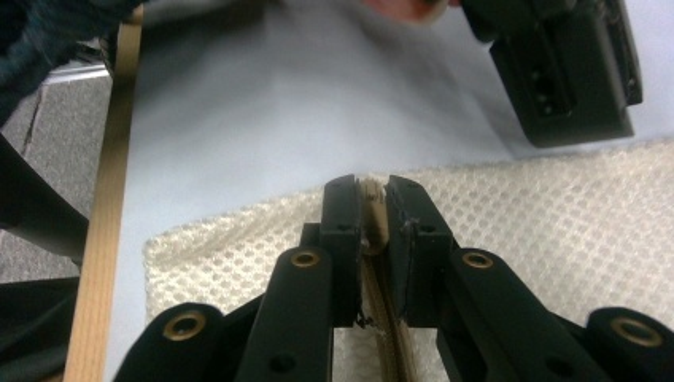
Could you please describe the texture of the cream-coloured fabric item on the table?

It has a mesh texture with a regular pattern of small dimples or holes.

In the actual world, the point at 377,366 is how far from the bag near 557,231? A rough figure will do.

0.07 metres

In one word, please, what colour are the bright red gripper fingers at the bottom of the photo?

Black

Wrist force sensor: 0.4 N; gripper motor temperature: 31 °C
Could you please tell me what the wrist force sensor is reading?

It reads 0.4 N.

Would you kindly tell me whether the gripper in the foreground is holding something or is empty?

It is holding a small tan or beige piece between its fingertips.

